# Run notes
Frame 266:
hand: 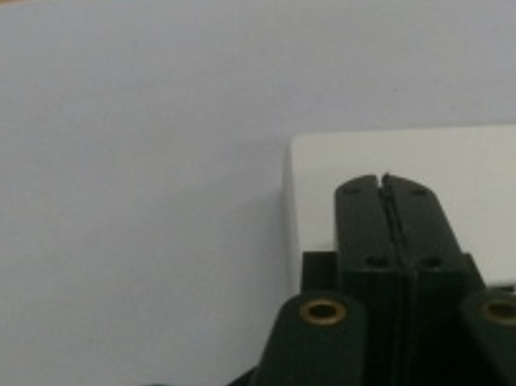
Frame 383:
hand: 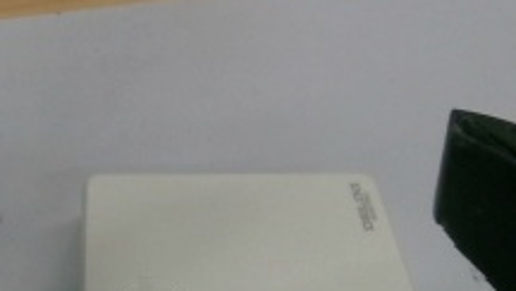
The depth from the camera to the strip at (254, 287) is 134 millimeters.
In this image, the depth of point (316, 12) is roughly 242 millimeters.
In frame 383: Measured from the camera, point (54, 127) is 173 millimeters away.
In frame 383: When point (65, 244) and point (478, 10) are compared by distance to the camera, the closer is point (65, 244).
